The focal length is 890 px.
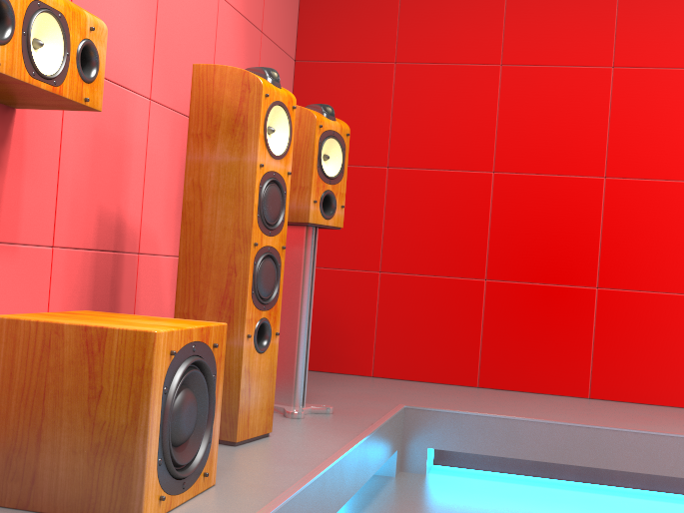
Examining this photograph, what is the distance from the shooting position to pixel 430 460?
11.3 ft

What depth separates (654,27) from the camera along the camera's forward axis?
3948 mm

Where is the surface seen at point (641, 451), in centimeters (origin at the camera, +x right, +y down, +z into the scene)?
(107, 70, 314)

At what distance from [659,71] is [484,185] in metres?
0.92

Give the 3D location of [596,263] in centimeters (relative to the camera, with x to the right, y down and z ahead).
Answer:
(115, 3, 397)

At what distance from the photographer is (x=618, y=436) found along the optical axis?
125 inches

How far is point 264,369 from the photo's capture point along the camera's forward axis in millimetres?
2499

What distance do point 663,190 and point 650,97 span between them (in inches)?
16.5

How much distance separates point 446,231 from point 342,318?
649 mm

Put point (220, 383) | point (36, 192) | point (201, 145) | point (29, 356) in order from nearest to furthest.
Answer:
1. point (29, 356)
2. point (220, 383)
3. point (36, 192)
4. point (201, 145)

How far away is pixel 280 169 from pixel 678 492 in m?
1.99

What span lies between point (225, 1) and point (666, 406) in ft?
8.34

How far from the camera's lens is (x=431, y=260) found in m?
4.15

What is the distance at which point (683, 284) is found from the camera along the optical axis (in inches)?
153

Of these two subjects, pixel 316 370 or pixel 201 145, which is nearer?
pixel 201 145

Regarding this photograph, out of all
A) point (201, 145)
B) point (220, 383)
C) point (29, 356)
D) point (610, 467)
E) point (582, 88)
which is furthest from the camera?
point (582, 88)

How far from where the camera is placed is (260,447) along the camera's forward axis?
2398 millimetres

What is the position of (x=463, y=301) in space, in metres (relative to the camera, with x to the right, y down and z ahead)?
(0.57, 0.21, 4.11)

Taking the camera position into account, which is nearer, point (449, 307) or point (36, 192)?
point (36, 192)

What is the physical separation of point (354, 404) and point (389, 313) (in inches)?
37.6

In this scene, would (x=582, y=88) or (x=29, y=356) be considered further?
(x=582, y=88)

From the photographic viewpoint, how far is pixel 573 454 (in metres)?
3.20

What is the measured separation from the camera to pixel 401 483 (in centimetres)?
316
